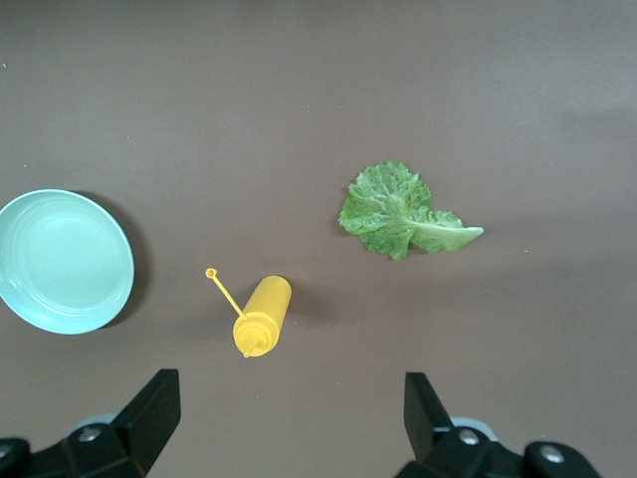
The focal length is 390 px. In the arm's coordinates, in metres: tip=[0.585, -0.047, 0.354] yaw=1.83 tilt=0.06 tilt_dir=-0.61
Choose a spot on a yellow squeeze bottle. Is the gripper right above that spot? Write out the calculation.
Yellow squeeze bottle: at (260, 323)
Spot straight below the gripper: (322, 244)
Gap right in the picture ~ -0.058 m
Gap up in the picture ~ -0.056 m
Picture right, in the arm's axes = (cos(yaw), sin(yaw)) = (cos(1.83), sin(1.83)) = (-0.256, 0.967)
Picture up, in the arm's axes = (-sin(yaw), cos(yaw)) = (-0.967, -0.256)
Move = gap right * picture right + gap up * picture up = -0.058 * (-0.256, 0.967) + (-0.056) * (-0.967, -0.256) = (0.069, -0.042) m
Target = tip + move = (0.585, -0.047) + (0.069, -0.042) = (0.654, -0.089) m
Distance to move = sqrt(0.069**2 + (-0.042)**2) = 0.081 m
Lined up (within 0.02 m)? 0.081 >= 0.02, so no
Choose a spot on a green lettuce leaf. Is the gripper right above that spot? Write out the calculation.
Green lettuce leaf: at (388, 211)
Spot straight below the gripper: (322, 244)
Gap right in the picture ~ 0.086 m
Gap up in the picture ~ 0.043 m
Picture right, in the arm's axes = (cos(yaw), sin(yaw)) = (cos(1.83), sin(1.83)) = (-0.256, 0.967)
Picture up, in the arm's axes = (-sin(yaw), cos(yaw)) = (-0.967, -0.256)
Move = gap right * picture right + gap up * picture up = 0.086 * (-0.256, 0.967) + 0.043 * (-0.967, -0.256) = (-0.064, 0.072) m
Target = tip + move = (0.585, -0.047) + (-0.064, 0.072) = (0.521, 0.025) m
Distance to move = sqrt((-0.064)**2 + 0.072**2) = 0.096 m
Lined up (within 0.02 m)? 0.096 >= 0.02, so no
